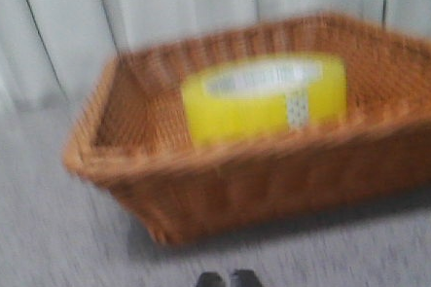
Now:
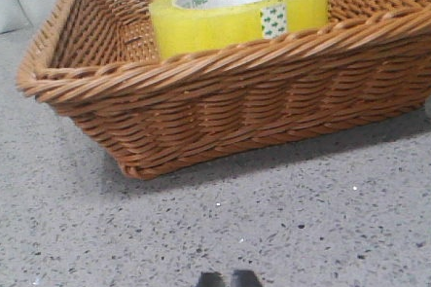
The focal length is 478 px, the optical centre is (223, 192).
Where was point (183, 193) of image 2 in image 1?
[210, 259]
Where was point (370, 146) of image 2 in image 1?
[390, 217]
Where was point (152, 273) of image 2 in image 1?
out of view
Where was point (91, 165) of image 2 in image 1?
[123, 231]
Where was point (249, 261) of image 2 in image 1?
out of view
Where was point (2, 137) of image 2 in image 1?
[39, 203]
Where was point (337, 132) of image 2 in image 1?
[357, 203]
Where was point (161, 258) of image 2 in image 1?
out of view
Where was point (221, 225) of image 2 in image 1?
out of view
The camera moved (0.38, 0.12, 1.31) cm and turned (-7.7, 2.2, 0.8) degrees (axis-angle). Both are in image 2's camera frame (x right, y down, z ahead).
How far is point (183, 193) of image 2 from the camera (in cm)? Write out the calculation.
In image 1: (210, 259)
Lens distortion: small
Corrected for the turn = (210, 259) rotated by (7.7, -2.2, -0.8) degrees = (192, 195)
Parallax in x = 192 - 183 = 9 px, too small to triangulate
Depth ~ 24.3 cm
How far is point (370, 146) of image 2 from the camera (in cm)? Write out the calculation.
In image 1: (390, 217)
Lens distortion: small
Corrected for the turn = (390, 217) rotated by (7.7, -2.2, -0.8) degrees = (370, 151)
Parallax in y = 151 - 146 = 5 px, too small to triangulate
Depth ~ 25.2 cm
